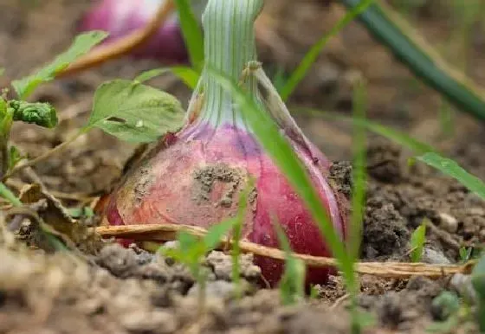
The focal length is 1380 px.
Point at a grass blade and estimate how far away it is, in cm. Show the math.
Pixel: (358, 170)
Endpoints: (354, 260), (359, 79)
Span in pixels = sqrt((359 - 354)^2 + (260 - 79)^2) = 181 px
Real span: about 4.9 cm
Depth = focal length * real span / span in pixels = 1380 * 4.9 / 181 = 37.4 cm
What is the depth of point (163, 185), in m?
0.408
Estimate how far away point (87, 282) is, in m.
0.349
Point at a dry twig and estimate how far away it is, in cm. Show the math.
Pixel: (278, 254)
Endpoints: (96, 228), (468, 272)
Span in pixels = sqrt((468 - 96)^2 + (272 - 228)^2) = 375 px
Real span: about 10.7 cm
Depth = focal length * real span / span in pixels = 1380 * 10.7 / 375 = 39.4 cm
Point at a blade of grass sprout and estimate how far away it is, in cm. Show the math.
Pixel: (288, 168)
Endpoints: (209, 66), (354, 280)
Span in pixels = sqrt((354 - 209)^2 + (280 - 66)^2) = 258 px
Real span: about 6.6 cm
Depth = focal length * real span / span in pixels = 1380 * 6.6 / 258 = 35.3 cm
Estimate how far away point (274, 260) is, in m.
0.390
